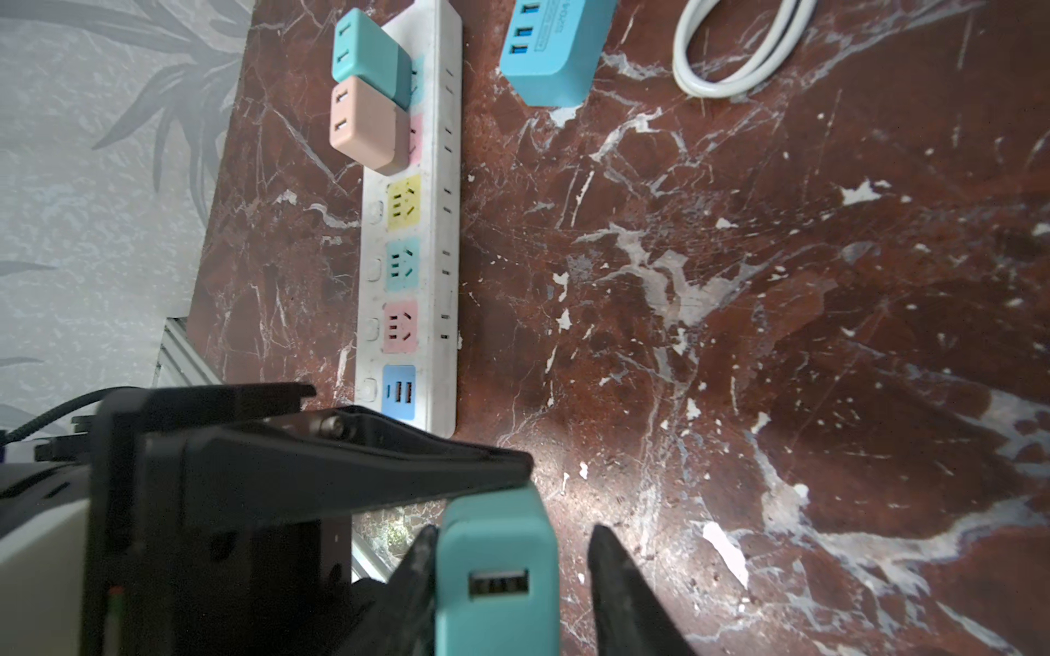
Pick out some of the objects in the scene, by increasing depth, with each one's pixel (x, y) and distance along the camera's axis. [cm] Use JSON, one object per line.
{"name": "teal plug adapter", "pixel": [497, 585], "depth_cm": 7.8}
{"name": "white cable", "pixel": [696, 86], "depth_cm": 18.5}
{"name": "blue USB hub", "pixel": [551, 54], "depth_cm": 20.9}
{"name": "pink plug adapter", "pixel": [366, 126], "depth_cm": 23.7}
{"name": "teal plug adapter", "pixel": [362, 49], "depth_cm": 23.7}
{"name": "white power strip", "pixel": [406, 358], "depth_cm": 25.5}

